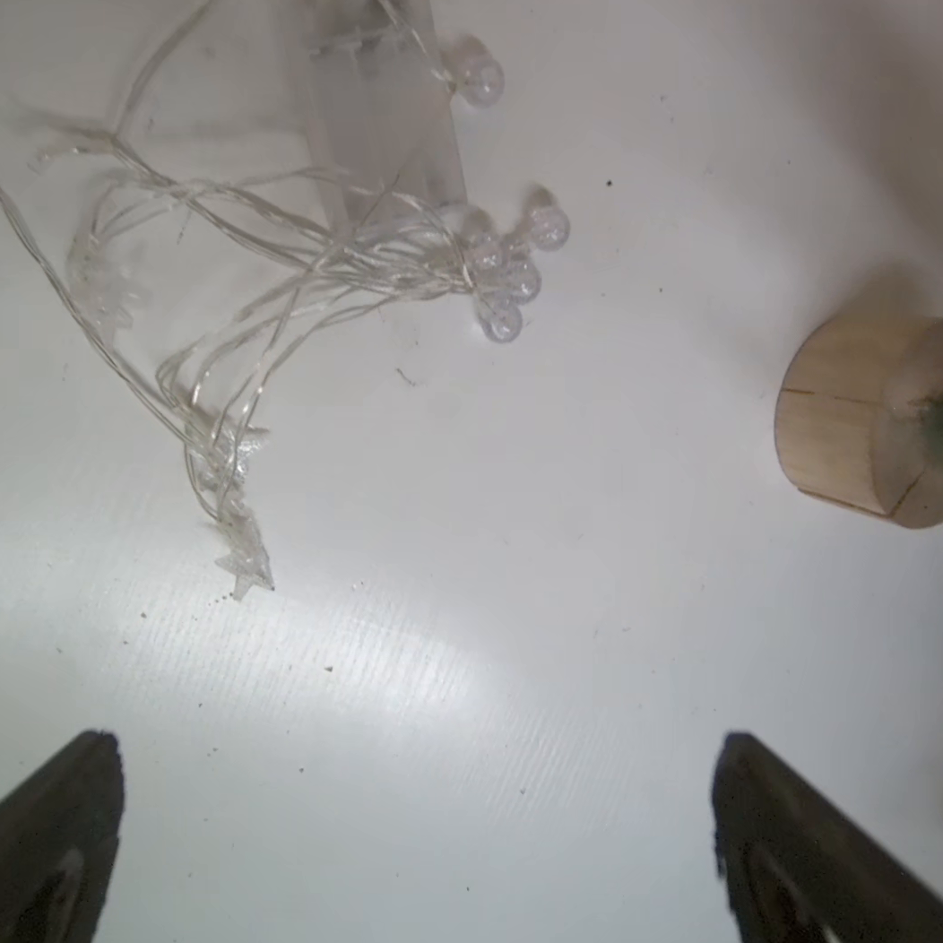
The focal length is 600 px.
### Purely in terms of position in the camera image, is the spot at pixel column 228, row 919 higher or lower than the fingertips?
lower

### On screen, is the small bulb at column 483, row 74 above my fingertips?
yes

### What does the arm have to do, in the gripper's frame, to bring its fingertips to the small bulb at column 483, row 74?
2.5 centimeters to the right, 9.7 centimeters up and 20.3 centimeters forward

